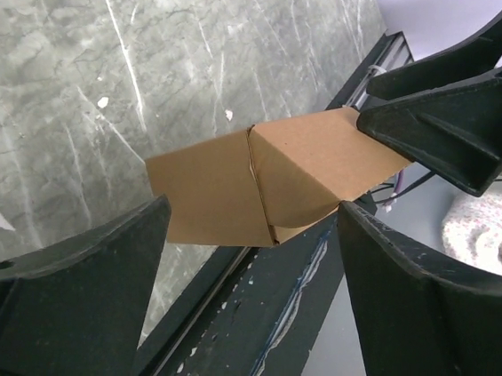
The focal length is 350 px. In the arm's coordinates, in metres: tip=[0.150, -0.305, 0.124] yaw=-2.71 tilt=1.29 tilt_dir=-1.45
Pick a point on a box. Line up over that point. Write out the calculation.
Box: at (266, 176)
Spot straight below the gripper: (130, 223)
Offset right in the image ≈ 0.012 m
Offset up in the image ≈ 0.016 m
Image right, in the arm's axes = (cos(yaw), sin(yaw)) = (cos(-2.71), sin(-2.71)) = (-0.908, -0.418)
Image up, in the arm's axes = (-sin(yaw), cos(yaw)) = (0.418, -0.908)
Move = offset right × image right + offset up × image up = 0.012 × (-0.908, -0.418) + 0.016 × (0.418, -0.908) = (-0.004, -0.020) m
New position = tip + move = (0.150, -0.305) + (-0.004, -0.020) = (0.146, -0.325) m
Length of the move = √((-0.004)² + (-0.020)²) = 0.02040 m
Already lined up (within 0.02 m)? 0.02040 ≥ 0.02, so no
